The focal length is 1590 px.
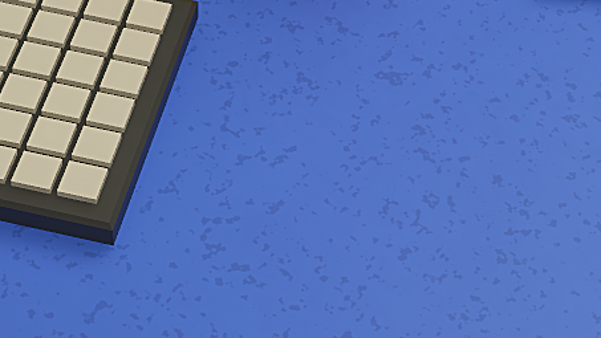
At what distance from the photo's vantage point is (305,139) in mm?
674

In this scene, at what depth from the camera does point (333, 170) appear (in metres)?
0.664

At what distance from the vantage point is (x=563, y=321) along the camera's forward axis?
62.4 cm

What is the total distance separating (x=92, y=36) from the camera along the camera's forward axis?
0.680 m

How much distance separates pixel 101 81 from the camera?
66.9cm

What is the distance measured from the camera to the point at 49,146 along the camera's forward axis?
2.105 feet
